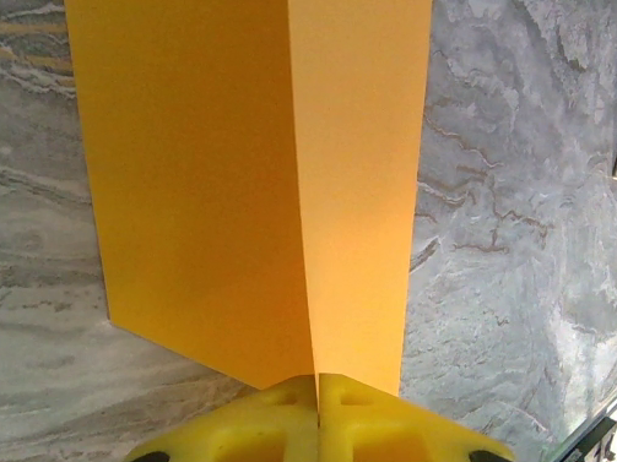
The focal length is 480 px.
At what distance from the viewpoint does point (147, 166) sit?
0.08 m

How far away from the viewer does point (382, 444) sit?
7.2 centimetres

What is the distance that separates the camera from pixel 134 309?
3.89 inches

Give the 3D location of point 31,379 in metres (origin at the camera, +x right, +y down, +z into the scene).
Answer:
(-0.055, 0.030, 0.096)

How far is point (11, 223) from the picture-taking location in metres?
0.09

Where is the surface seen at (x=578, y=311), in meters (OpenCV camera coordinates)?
(0.174, 0.052, 0.309)

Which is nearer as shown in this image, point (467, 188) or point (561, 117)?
point (467, 188)

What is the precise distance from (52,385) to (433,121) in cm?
13.0

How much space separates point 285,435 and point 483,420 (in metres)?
0.22

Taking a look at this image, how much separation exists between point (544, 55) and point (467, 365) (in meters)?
0.14

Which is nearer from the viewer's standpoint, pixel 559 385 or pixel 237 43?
pixel 237 43

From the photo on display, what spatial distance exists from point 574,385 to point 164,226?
36.3 centimetres

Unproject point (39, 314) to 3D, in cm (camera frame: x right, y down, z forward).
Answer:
(-5.2, 1.6, 9.4)

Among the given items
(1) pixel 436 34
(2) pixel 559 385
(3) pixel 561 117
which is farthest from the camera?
(2) pixel 559 385

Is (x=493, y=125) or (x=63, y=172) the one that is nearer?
(x=63, y=172)

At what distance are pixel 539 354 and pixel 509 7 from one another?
203mm

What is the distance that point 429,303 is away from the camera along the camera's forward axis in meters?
0.19

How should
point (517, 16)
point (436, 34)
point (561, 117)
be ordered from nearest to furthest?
point (436, 34)
point (517, 16)
point (561, 117)

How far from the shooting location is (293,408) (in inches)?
3.01

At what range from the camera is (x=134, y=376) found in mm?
111

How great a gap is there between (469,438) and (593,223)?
26.4 centimetres

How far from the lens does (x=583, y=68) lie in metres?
0.22

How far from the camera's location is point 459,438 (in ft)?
0.22
